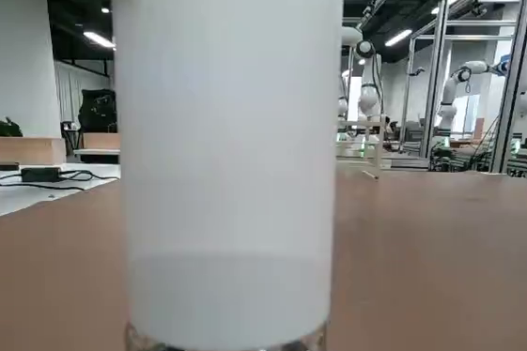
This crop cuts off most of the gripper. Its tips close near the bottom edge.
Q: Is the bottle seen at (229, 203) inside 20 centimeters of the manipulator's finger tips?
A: yep
